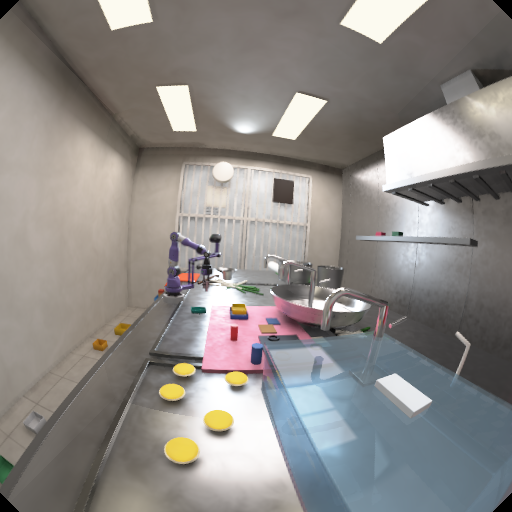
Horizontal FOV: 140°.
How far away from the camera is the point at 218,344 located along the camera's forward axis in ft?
2.62

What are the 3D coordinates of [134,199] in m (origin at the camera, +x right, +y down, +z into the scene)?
(-2.159, -1.004, 3.215)

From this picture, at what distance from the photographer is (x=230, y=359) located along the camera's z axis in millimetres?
693

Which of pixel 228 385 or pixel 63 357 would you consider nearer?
pixel 228 385

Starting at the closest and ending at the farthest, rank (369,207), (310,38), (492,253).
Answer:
1. (310,38)
2. (492,253)
3. (369,207)

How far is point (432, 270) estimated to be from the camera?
5.894ft

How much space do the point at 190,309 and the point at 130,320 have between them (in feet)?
7.41

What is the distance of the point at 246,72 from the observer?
146.1 centimetres

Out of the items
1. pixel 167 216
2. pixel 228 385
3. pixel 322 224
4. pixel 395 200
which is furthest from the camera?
pixel 322 224

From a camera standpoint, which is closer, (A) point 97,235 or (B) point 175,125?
(A) point 97,235

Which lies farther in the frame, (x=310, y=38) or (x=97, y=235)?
(x=97, y=235)

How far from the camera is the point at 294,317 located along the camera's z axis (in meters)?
1.02

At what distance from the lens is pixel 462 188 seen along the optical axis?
989 millimetres

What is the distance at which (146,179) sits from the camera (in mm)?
3221

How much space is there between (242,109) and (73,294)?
2.96m

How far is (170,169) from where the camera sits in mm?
3281

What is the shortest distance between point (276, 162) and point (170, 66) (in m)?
2.58

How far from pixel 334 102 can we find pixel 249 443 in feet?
8.89

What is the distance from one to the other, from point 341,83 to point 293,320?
215.4 centimetres

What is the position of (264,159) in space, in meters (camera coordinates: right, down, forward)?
(0.154, -1.752, 3.543)

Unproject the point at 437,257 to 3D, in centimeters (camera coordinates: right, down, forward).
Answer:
(202.7, 1.7, 173.3)

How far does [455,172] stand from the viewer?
0.87 metres

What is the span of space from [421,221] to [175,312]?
272.0 cm
